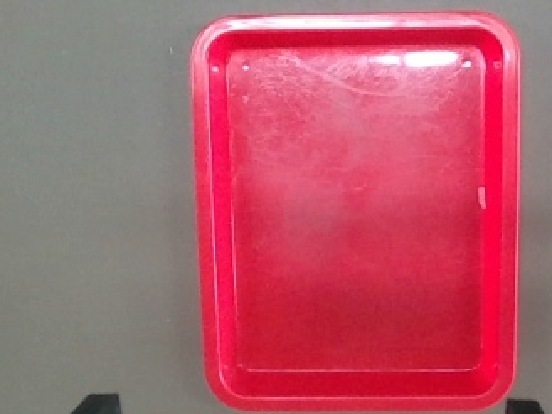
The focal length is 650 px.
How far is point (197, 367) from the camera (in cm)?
58.6
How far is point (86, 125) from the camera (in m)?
0.564
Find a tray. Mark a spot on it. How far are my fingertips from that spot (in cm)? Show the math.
Where the fingertips would meet: at (319, 413), depth ≈ 16.4 cm
Tray: at (350, 224), depth ≈ 56.5 cm
Ahead = object depth - fingertip depth = 56.5 - 16.4 = 40.1 cm
Right of the fingertips ≈ 0.1 cm
Down from the fingertips ≈ -1.8 cm
Distance = √(ahead² + right² + down²) = √(40.1² + 0.1² + (-1.8)²) = 40.1 cm
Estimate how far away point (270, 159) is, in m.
0.561
